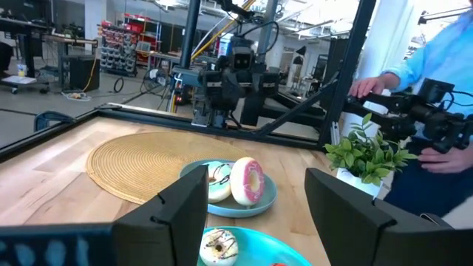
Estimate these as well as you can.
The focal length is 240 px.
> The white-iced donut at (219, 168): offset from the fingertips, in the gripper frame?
Left: 46 millimeters, down: 149 millimeters and forward: 291 millimeters.
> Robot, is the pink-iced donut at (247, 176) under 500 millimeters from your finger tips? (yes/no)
Yes.
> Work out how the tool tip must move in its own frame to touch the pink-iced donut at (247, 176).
Right: 3 millimeters, down: 146 millimeters and forward: 256 millimeters.
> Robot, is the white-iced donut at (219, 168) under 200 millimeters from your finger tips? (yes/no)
No.
